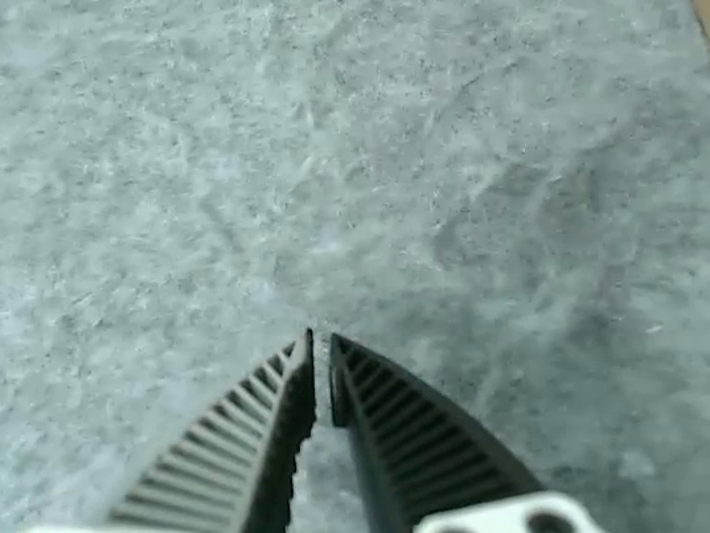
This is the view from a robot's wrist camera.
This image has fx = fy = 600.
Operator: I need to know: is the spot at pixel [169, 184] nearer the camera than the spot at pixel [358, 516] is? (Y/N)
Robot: N.
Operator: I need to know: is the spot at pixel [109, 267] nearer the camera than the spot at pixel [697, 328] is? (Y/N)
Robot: N.
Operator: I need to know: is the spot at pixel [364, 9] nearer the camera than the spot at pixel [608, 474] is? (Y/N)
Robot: N.
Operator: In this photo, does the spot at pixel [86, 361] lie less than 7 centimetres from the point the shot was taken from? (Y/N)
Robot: N.
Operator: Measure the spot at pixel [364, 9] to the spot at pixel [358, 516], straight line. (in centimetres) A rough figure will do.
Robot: Approx. 14 centimetres.
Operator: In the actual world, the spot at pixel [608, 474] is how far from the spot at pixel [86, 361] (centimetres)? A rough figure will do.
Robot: Approx. 13 centimetres.
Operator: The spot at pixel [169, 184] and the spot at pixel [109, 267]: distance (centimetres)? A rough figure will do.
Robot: Approx. 3 centimetres.
